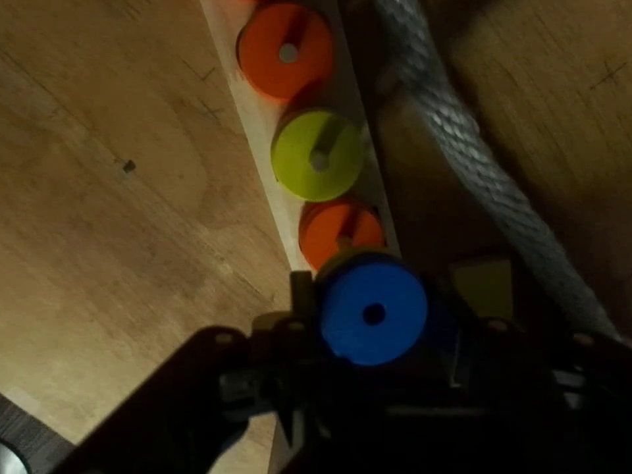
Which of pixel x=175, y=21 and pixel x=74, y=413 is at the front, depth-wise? Pixel x=175, y=21
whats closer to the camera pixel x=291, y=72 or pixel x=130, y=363 Pixel x=291, y=72
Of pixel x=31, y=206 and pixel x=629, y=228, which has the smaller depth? Pixel x=31, y=206
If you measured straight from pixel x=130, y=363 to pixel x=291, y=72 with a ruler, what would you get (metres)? 0.176 m
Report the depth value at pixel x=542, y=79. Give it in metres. 0.230 m
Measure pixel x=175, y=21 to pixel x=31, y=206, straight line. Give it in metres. 0.111 m
